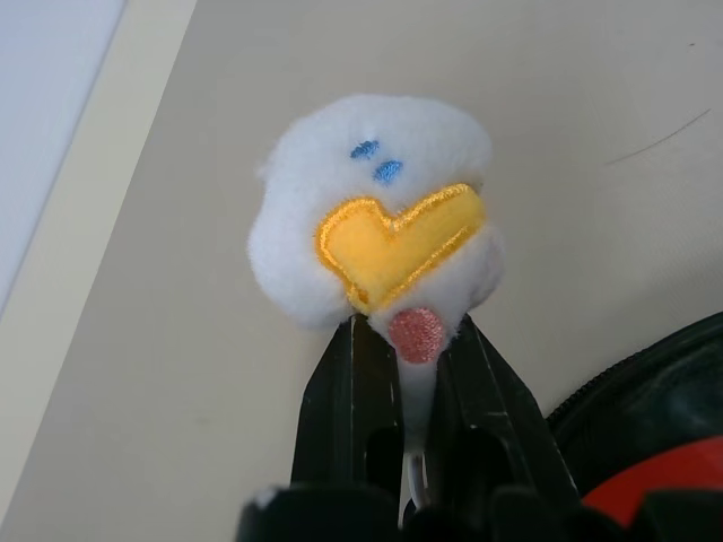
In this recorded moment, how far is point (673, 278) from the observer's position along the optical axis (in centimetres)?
11.2

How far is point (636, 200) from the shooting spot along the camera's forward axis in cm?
12.2

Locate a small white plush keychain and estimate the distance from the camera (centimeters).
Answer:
(373, 226), 7.3 centimeters

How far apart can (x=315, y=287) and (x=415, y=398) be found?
0.081ft

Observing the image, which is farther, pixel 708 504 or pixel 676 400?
pixel 676 400

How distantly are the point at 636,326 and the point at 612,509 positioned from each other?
0.046 metres

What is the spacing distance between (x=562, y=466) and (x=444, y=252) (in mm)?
35

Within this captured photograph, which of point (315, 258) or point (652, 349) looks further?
point (652, 349)

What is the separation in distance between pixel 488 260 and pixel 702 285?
72 millimetres

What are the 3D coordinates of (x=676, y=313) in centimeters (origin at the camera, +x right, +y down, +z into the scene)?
(7.9, 1.0, 11.0)

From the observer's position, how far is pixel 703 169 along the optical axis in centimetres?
11.4

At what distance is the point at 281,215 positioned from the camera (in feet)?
0.253

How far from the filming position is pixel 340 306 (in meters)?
0.077

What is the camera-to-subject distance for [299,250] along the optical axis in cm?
7.6

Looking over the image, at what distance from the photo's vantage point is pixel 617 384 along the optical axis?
0.376ft

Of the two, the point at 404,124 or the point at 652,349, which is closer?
the point at 404,124

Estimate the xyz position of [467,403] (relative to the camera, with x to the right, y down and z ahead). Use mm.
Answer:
(15, 19, 63)

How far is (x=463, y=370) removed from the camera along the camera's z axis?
67 millimetres
